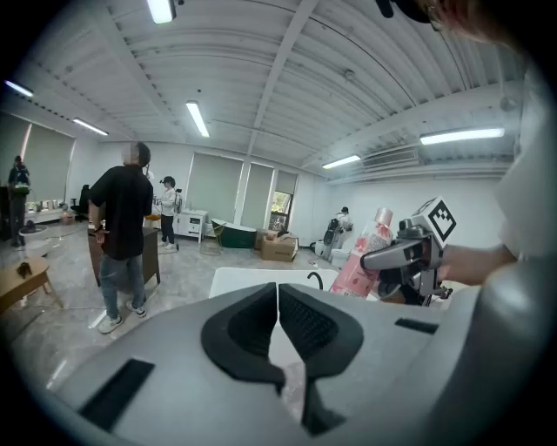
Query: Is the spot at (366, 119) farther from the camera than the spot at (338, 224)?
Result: Nope
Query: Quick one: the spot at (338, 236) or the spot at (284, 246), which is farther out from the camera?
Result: The spot at (338, 236)
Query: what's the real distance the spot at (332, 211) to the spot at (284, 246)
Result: Approx. 2.75 meters
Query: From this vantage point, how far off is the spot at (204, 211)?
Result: Approx. 3.71 meters
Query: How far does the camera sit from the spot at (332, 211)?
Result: Approx. 4.86 meters
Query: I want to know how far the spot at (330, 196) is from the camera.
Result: Approx. 4.95 meters
